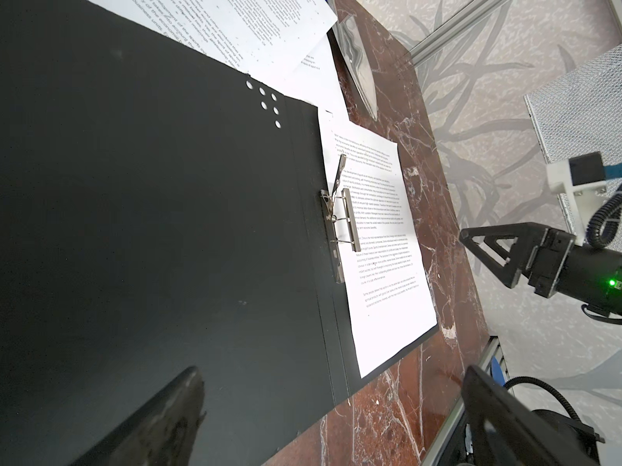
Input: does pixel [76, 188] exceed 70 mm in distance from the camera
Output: yes
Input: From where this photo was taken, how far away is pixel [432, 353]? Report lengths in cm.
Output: 38.5 cm
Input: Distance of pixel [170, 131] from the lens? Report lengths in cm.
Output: 20.3 cm
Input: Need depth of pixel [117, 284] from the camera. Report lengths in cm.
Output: 16.2 cm
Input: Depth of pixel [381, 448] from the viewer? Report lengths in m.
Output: 0.270 m
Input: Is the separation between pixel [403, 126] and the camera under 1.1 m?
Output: yes
